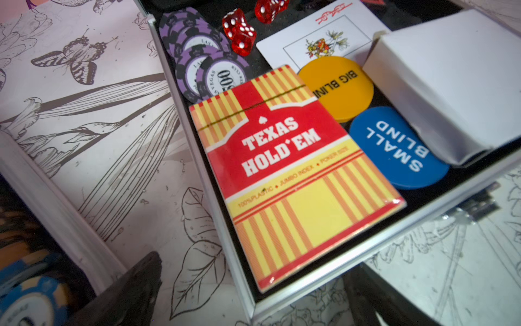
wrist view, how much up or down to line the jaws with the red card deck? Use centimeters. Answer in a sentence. The TCP, moving up or down in the tool frame to center on the red card deck, needs to go 4.6cm up.
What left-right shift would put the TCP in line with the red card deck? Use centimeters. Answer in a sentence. Laterally, the red card deck lies away from the gripper tips by 1.4cm to the right.
